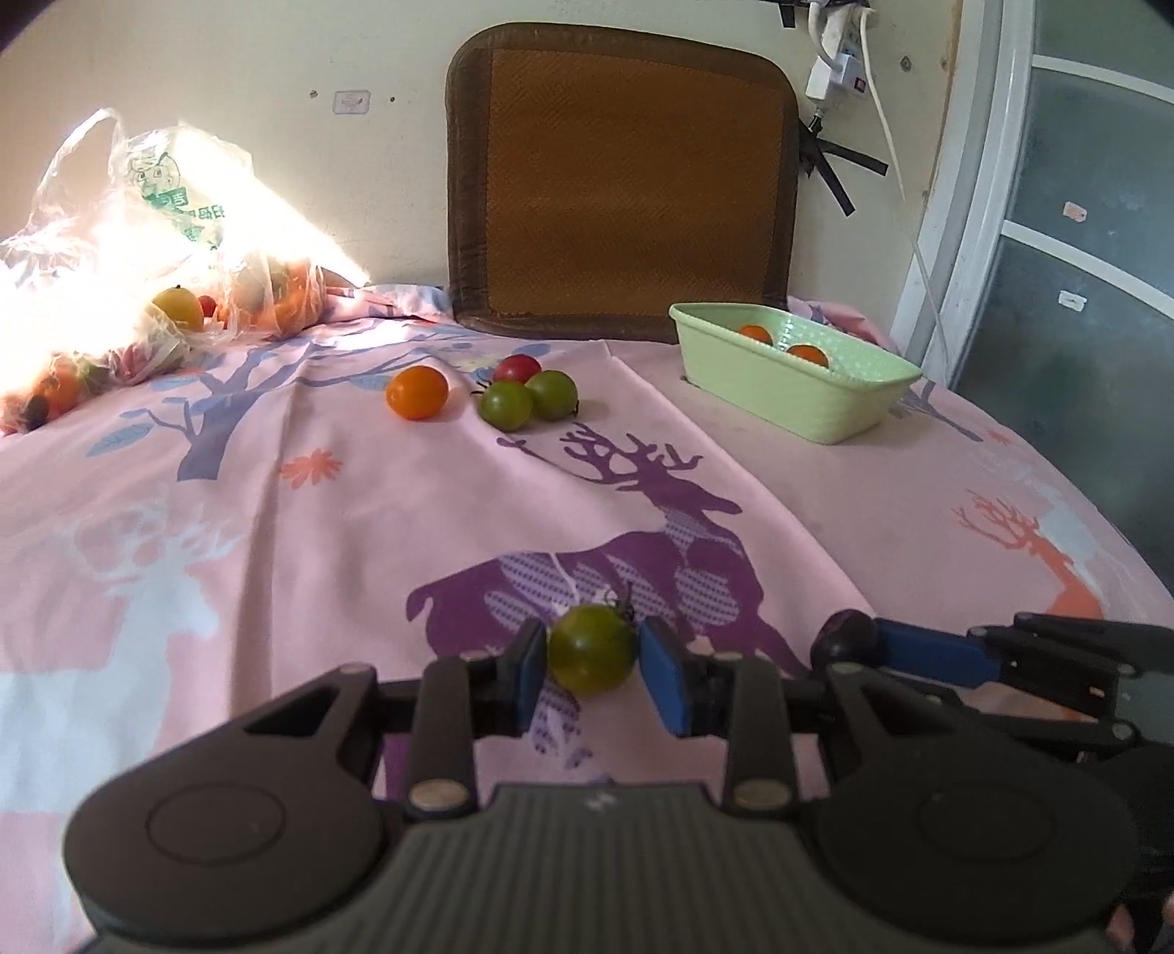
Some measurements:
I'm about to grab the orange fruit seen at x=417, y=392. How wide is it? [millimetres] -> 33 millimetres
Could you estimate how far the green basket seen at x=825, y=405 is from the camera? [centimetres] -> 32.1 centimetres
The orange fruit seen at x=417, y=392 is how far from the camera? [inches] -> 10.9 inches
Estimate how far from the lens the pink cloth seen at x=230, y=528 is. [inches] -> 7.4 inches
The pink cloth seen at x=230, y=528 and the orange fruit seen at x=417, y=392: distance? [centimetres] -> 12.6 centimetres
